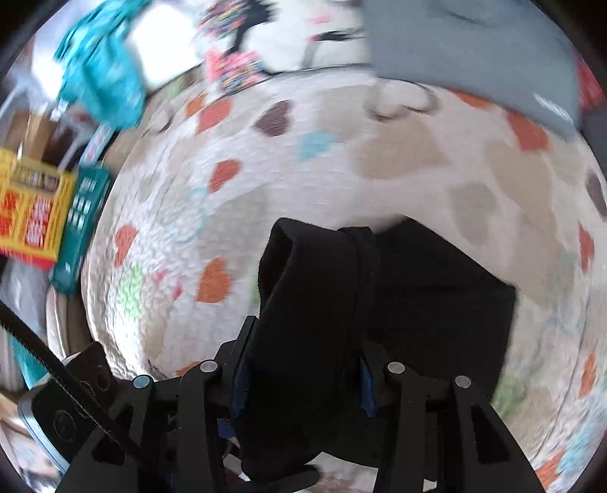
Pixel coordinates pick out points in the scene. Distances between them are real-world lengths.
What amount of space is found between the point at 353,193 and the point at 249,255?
139mm

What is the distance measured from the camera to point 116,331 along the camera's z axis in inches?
12.90

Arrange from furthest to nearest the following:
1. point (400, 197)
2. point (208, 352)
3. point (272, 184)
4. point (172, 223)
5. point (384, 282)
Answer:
1. point (172, 223)
2. point (272, 184)
3. point (208, 352)
4. point (400, 197)
5. point (384, 282)

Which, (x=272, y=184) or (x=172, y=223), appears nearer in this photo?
(x=272, y=184)

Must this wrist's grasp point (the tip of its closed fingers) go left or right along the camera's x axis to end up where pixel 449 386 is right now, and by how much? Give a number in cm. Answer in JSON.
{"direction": "right", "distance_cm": 5.1}

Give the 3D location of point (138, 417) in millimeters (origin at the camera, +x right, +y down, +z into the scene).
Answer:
(-46, 44, 43)

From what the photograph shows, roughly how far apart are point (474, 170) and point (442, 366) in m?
0.208

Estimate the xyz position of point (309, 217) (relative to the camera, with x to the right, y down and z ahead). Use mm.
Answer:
(10, -48, 254)

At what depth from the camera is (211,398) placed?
0.199ft

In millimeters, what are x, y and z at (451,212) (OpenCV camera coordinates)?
(151, -48, 194)

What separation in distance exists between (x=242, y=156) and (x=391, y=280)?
27.9cm

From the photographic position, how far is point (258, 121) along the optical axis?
0.332 meters

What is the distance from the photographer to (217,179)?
331 mm

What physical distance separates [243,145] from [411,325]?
1.110ft

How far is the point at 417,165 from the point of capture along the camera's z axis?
8.63 inches

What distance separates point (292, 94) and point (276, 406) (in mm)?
417

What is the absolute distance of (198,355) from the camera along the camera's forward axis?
255 mm

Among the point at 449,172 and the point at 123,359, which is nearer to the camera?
the point at 449,172

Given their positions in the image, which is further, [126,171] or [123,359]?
[126,171]

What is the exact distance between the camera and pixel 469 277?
0.164m

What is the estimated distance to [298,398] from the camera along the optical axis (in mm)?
82

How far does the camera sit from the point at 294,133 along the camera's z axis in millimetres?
301

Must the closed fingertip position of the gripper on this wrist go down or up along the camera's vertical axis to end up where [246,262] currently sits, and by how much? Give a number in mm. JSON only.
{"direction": "up", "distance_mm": 35}

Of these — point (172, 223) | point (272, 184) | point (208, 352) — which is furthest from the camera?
point (172, 223)

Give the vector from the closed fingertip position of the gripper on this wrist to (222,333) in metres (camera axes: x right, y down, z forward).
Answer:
(-0.091, 0.047, 0.121)

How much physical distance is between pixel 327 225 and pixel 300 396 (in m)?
0.187

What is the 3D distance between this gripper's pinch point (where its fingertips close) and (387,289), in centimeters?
9.3
